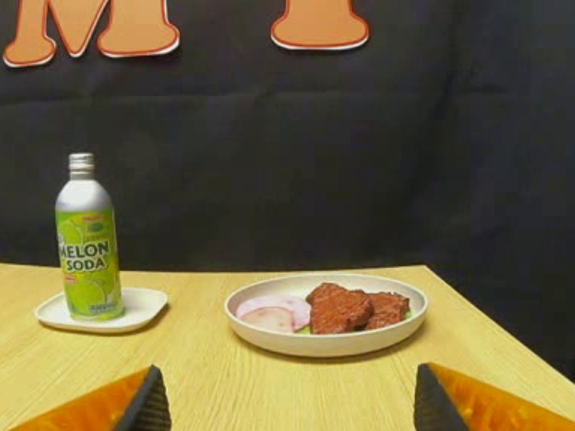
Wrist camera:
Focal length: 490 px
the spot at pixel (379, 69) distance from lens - 74.1 cm
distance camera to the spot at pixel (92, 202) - 46.9 cm
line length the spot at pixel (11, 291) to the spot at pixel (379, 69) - 67.4 cm
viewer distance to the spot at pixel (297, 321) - 47.6 cm
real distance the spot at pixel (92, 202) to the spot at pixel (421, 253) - 55.1 cm
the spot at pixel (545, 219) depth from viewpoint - 72.9 cm
